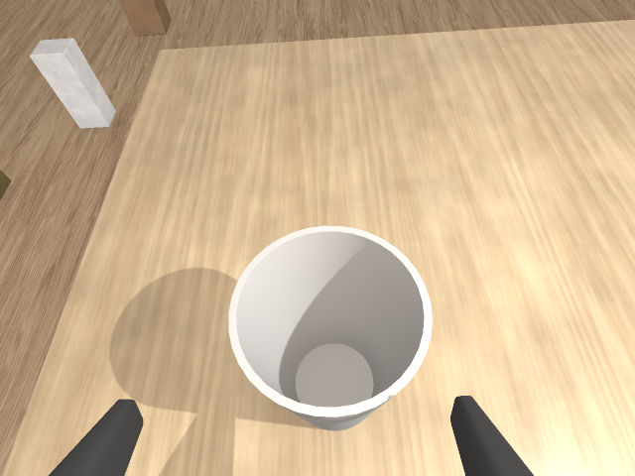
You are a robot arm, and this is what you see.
Operator: Judging from the image, how far is the cup at 330,323 from pixel 209,57? Answer in cm.
Robot: Roughly 37.0 cm
Operator: is the cup at 330,323 nearer to camera compared to pixel 209,57
Robot: Yes
Operator: Guess how far pixel 123,139 is from the lens. Answer in cm.
Robot: Roughly 181.6 cm
Operator: Kindly provide the distance between pixel 618,328 and pixel 137,333. Answer in cm.
Robot: Roughly 31.9 cm
Operator: I'm wondering how far pixel 211,456 is from pixel 26,105. Answer in cm.
Robot: Roughly 242.7 cm
Operator: Judging from the image, how far is pixel 123,139 from pixel 3,75? Answer in cm.
Robot: Roughly 102.0 cm
